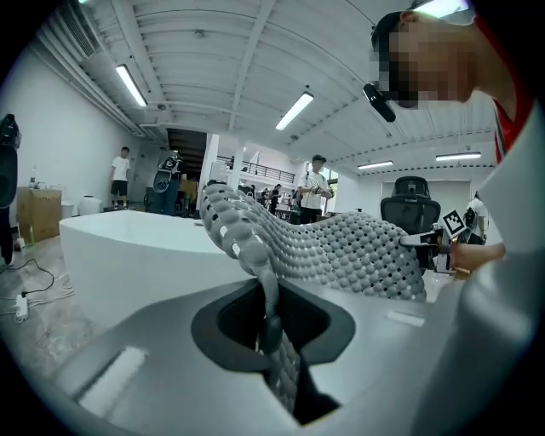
depth of the spot at pixel (327, 101)
A) 270 centimetres
B) 136 centimetres
C) 69 centimetres
D) 534 centimetres
A)
Say which is nearer to the lens: the spot at pixel (214, 261) or the spot at pixel (349, 107).
A) the spot at pixel (214, 261)
B) the spot at pixel (349, 107)
A)
Could you tell me how far apart the spot at pixel (272, 159) and the spot at pixel (204, 284) really are?
A) 515 centimetres
B) 3854 centimetres
C) 1971 centimetres
D) 1008 centimetres
A)
What's the camera depth reading for the spot at pixel (323, 102)?
A) 170 centimetres
B) 278 centimetres
C) 456 centimetres
D) 747 centimetres
B)
Determine whether the spot at pixel (339, 112) is located at a distance greater than 200 centimetres from the camera.
A) Yes
B) No
A)
